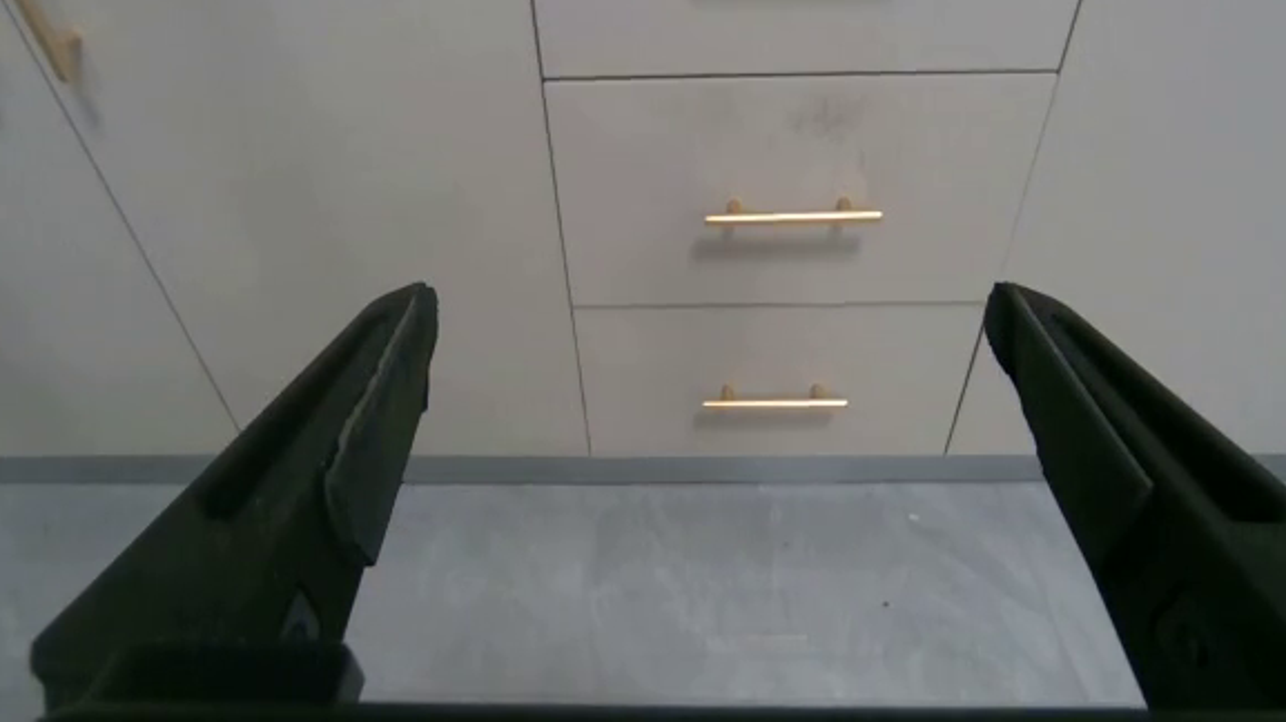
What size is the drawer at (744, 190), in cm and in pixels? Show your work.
Real size ≈ 41.6 cm
Opposite edges: (559, 194), (1023, 186)
Size in pixels = √((1023 − 559)² + (194 − 186)²) = 464 px
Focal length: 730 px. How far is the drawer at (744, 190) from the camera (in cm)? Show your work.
Depth = focal length × real size / size in pixels = 730 × 41.6 / 464 = 65.4 cm
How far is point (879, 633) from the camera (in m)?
0.769
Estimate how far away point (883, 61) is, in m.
0.578
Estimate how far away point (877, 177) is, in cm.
64.3
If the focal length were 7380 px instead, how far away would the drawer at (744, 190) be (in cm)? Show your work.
Depth = focal length × real size / size in pixels = 7380 × 41.6 / 464 = 661.7 cm
